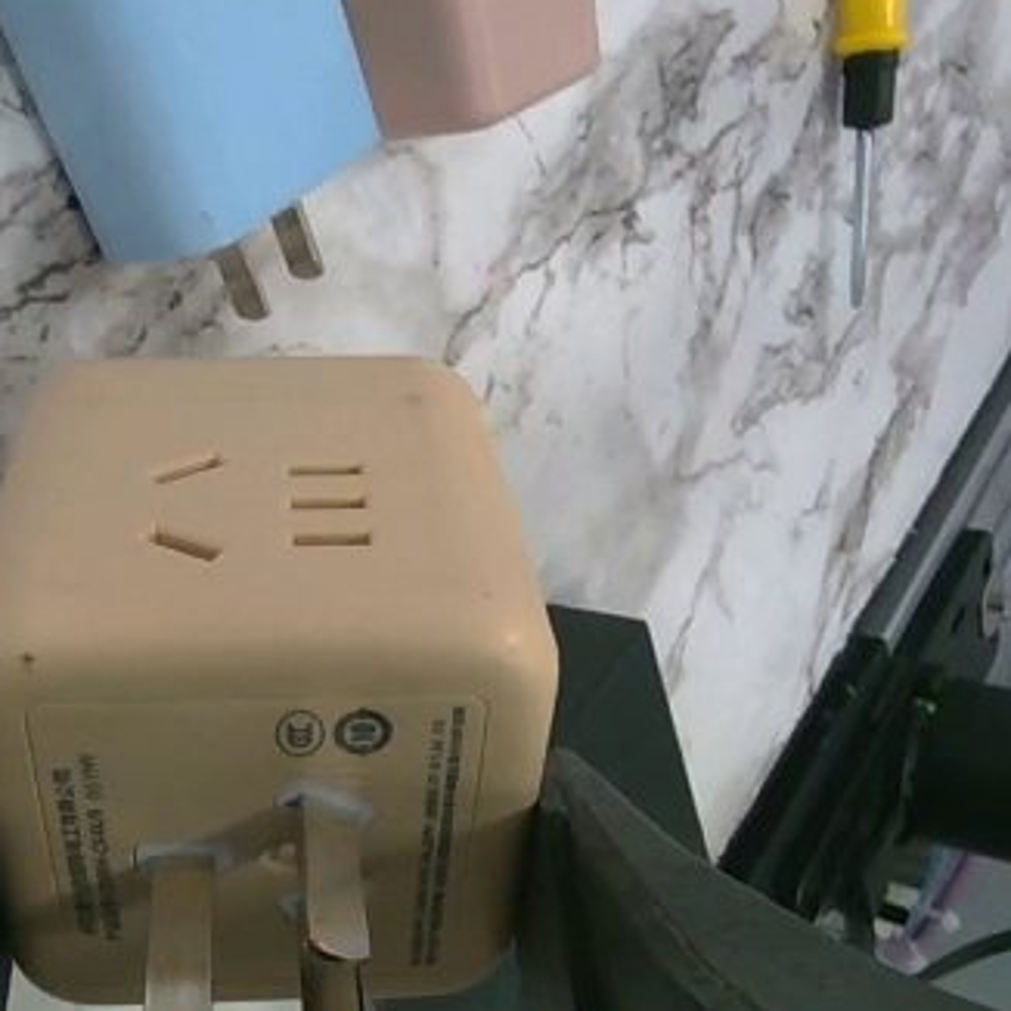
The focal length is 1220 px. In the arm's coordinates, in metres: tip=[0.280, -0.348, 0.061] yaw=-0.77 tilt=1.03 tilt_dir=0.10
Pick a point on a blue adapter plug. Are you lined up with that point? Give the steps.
Blue adapter plug: at (169, 4)
Spot straight below the gripper: (277, 776)
Error right in the picture ~ -0.004 m
Error up in the picture ~ 0.091 m
Picture right, in the arm's axes = (cos(yaw), sin(yaw)) = (cos(-0.77), sin(-0.77)) = (0.718, -0.696)
Picture up, in the arm's axes = (-sin(yaw), cos(yaw)) = (0.696, 0.718)
Move = error right * picture right + error up * picture up = -0.004 * (0.718, -0.696) + 0.091 * (0.696, 0.718) = (0.060, 0.068) m
Goal = tip + move = (0.280, -0.348) + (0.060, 0.068) = (0.340, -0.280) m
Length of the move = sqrt(0.060**2 + 0.068**2) = 0.091 m
Lined up (within 0.02 m)? 0.091 >= 0.02, so no
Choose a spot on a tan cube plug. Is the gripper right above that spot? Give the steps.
Tan cube plug: at (255, 655)
Spot straight below the gripper: (277, 776)
Error right in the picture ~ -0.029 m
Error up in the picture ~ 0.022 m
Picture right, in the arm's axes = (cos(yaw), sin(yaw)) = (cos(-0.77), sin(-0.77)) = (0.718, -0.696)
Picture up, in the arm's axes = (-sin(yaw), cos(yaw)) = (0.696, 0.718)
Move = error right * picture right + error up * picture up = -0.029 * (0.718, -0.696) + 0.022 * (0.696, 0.718) = (-0.006, 0.036) m
Goal = tip + move = (0.280, -0.348) + (-0.006, 0.036) = (0.274, -0.312) m
Length of the move = sqrt((-0.006)**2 + 0.036**2) = 0.036 m
Lined up (within 0.02 m)? 0.036 >= 0.02, so no
